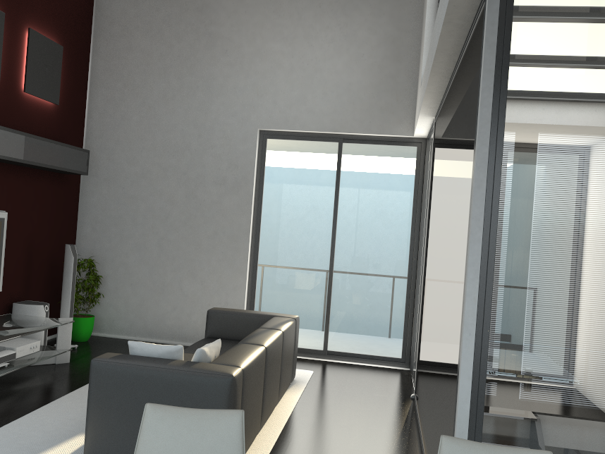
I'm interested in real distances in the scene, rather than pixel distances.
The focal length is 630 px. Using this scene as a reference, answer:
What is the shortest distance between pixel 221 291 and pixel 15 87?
323 centimetres

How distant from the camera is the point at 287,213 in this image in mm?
7586

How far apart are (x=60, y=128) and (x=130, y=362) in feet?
14.5

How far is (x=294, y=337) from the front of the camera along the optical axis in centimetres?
603

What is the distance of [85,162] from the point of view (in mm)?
7330

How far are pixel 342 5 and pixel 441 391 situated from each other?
5.26 meters

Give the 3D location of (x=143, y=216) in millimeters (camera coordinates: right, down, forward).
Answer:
(-1982, -128, 7729)

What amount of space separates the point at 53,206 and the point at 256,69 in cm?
291

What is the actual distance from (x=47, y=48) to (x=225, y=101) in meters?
2.08

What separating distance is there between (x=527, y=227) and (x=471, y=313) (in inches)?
17.4

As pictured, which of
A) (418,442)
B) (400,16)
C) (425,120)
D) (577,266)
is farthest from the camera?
(400,16)

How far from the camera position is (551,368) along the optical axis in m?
2.72

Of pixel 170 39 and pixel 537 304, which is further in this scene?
pixel 170 39

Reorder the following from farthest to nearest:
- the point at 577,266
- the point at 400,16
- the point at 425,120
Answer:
1. the point at 400,16
2. the point at 425,120
3. the point at 577,266

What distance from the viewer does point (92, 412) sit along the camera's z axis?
3755 millimetres

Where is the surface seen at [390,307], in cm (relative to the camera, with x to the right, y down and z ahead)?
(104, 95, 743)

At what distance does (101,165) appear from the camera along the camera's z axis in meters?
7.81

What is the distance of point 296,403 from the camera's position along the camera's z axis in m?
5.50

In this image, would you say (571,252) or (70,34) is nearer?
(571,252)

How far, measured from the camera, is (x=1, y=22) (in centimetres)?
597

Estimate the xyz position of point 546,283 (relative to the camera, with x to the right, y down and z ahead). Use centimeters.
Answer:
(105, 24, 272)

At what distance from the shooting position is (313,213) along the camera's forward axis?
24.8ft

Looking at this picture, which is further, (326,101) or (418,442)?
(326,101)
